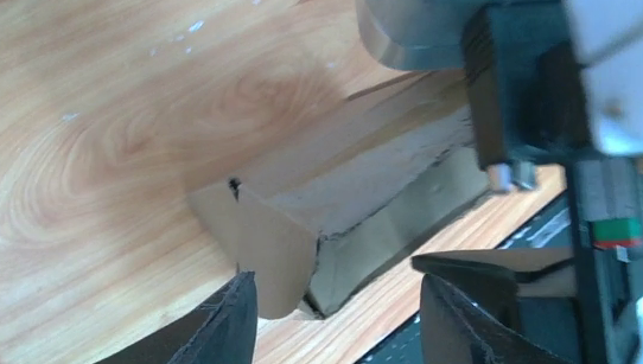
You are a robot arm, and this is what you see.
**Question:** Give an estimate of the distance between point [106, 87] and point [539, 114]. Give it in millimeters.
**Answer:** 212 millimeters

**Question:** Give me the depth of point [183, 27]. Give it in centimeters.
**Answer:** 27.9 centimeters

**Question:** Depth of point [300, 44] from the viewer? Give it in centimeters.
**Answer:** 30.4 centimeters

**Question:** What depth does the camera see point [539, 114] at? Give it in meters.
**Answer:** 0.127 meters

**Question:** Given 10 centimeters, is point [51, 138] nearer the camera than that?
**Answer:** No

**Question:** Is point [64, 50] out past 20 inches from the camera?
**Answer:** No

